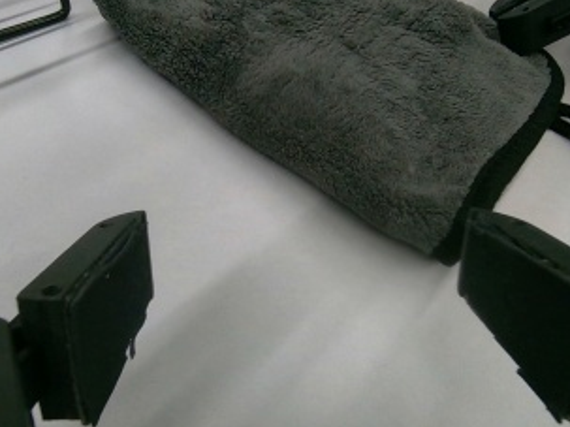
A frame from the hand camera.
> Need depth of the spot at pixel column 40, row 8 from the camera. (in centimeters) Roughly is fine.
It's 19cm away.
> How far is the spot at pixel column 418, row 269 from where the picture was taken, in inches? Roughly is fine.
6in or so.
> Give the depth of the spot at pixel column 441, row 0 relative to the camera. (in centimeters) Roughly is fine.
The spot at pixel column 441, row 0 sits about 22cm away.
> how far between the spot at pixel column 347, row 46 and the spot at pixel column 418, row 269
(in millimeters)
Approximately 104mm.
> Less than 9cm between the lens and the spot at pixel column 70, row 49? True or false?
false
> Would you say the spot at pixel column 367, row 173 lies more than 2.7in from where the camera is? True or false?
true
